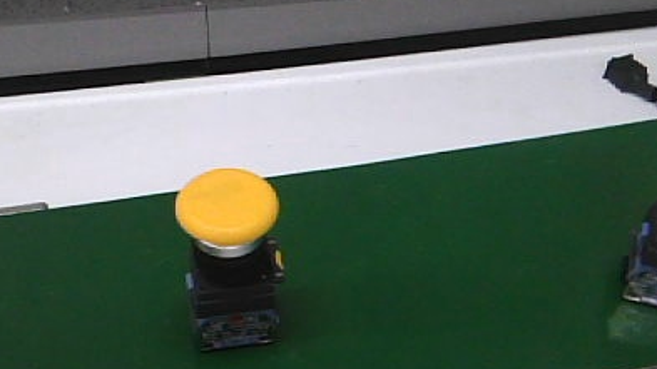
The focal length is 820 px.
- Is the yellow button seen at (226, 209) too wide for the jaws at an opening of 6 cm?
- Nope
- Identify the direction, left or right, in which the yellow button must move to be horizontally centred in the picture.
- Right
